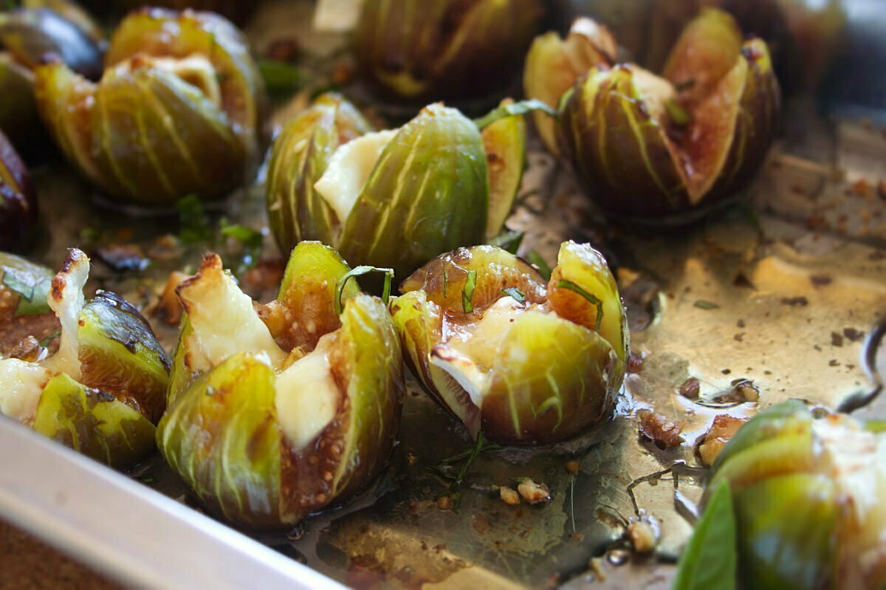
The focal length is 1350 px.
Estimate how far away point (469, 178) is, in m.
0.27
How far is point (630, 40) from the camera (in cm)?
34.7
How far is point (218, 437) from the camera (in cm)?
22.8
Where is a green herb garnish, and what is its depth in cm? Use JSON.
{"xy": [514, 111], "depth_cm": 28.2}
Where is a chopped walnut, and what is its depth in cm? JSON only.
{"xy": [170, 300], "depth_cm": 29.0}
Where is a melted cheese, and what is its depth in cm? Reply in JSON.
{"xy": [306, 398], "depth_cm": 23.3}
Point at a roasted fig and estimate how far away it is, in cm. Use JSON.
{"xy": [283, 390], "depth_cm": 23.3}
